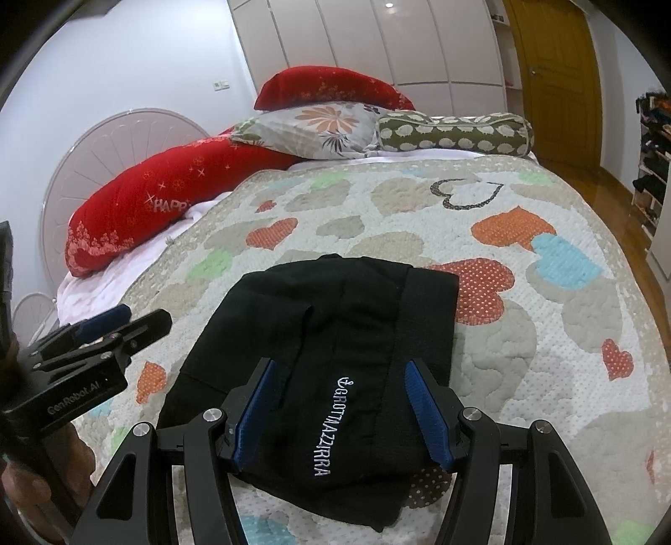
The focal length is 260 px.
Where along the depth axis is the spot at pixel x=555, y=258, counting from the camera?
I'd estimate 20.3 centimeters.
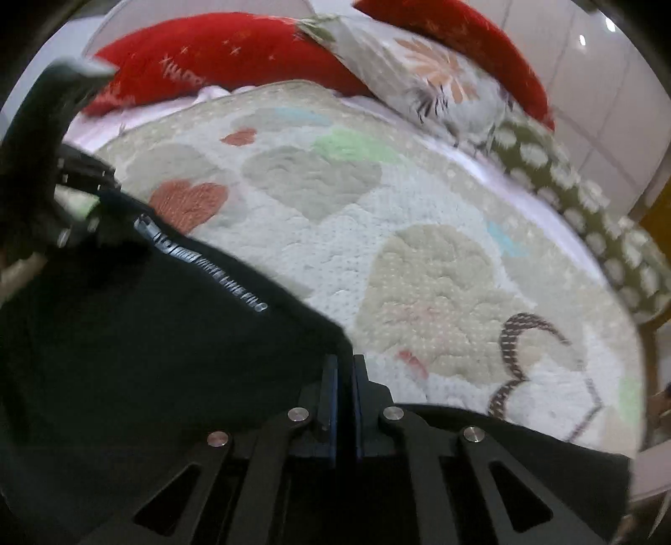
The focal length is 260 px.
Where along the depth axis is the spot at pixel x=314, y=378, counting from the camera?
I'd estimate 11.7 centimeters.
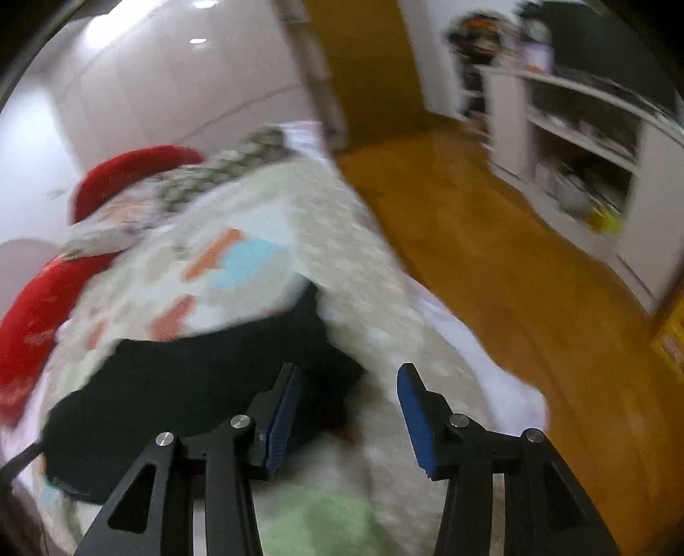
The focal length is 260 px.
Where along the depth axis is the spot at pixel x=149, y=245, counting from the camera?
I'd estimate 53.4 centimeters.
